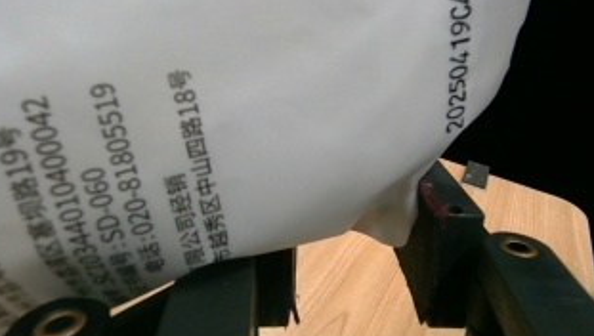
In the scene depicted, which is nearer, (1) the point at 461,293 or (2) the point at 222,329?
(2) the point at 222,329

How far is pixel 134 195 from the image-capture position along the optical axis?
57mm

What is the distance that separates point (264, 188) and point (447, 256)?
0.037 meters

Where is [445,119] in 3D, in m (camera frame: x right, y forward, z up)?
(0.024, 0.065, 0.008)

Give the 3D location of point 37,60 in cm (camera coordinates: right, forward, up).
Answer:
(-2.9, 4.7, 1.2)

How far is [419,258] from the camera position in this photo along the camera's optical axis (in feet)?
0.267

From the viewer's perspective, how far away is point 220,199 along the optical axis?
61 millimetres

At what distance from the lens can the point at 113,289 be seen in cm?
6.4

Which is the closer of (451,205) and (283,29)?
(283,29)

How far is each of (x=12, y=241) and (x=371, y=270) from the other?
8.95 inches

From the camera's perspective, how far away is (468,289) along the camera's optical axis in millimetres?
77

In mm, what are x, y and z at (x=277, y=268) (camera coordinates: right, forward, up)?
(-4, 78, -19)

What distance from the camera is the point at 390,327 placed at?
0.731 ft

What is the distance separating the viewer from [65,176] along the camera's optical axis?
0.053m

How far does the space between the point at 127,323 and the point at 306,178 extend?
1.42 inches

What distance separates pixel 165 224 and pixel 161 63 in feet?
0.077

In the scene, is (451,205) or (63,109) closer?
(63,109)

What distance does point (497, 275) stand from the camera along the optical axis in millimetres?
65

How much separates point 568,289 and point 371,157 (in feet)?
0.115

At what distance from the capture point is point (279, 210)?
0.064 metres
